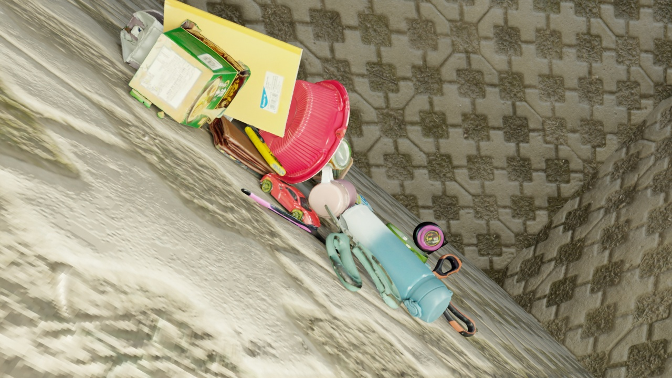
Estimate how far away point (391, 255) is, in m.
0.707
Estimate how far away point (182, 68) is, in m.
0.578
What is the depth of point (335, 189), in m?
0.816
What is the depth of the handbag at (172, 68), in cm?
81.9
